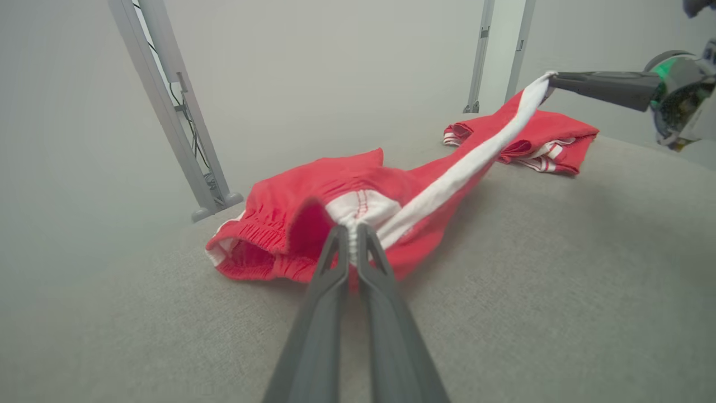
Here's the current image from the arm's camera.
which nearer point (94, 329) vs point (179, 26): Point (94, 329)
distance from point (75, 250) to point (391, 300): 659 millimetres
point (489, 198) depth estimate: 315 millimetres
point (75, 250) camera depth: 475 millimetres
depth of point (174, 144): 522 millimetres
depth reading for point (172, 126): 508 millimetres
